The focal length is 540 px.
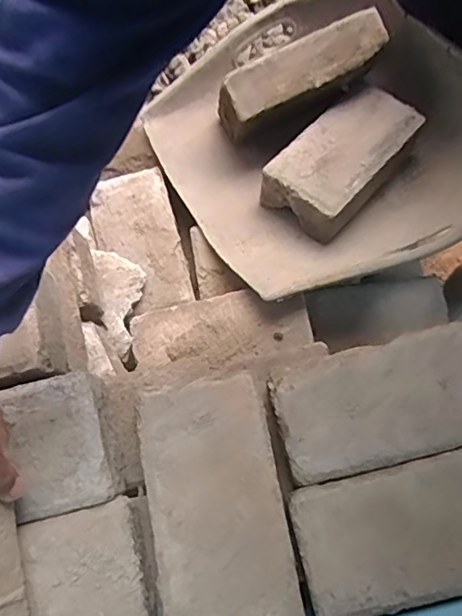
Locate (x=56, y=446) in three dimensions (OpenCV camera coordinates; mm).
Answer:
(-135, 107, 411)

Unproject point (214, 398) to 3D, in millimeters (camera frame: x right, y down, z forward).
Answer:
(-13, 74, 435)

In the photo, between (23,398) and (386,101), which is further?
(386,101)

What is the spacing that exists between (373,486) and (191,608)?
0.552ft

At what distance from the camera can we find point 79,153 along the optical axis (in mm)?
291

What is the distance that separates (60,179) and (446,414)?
34.3 cm

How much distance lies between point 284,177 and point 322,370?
0.28m

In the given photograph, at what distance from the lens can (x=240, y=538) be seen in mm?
401

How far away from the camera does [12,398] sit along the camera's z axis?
42.5cm

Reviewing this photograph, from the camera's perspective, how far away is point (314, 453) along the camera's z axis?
0.43 m

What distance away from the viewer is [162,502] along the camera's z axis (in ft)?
1.33

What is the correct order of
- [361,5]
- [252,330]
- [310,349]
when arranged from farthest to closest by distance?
[361,5], [252,330], [310,349]

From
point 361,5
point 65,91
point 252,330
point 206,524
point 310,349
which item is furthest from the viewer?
point 361,5

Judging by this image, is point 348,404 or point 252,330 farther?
point 252,330

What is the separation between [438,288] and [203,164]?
35.3 centimetres

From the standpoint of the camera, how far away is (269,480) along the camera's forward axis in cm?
41.8

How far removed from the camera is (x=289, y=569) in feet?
1.30

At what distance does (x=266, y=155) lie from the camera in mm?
749

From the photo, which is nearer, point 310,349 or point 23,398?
point 23,398

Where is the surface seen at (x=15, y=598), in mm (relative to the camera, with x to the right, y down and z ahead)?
(-145, 196, 352)

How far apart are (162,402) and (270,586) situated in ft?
0.53

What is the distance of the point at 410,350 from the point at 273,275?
8.07 inches

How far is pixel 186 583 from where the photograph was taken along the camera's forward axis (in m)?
0.39
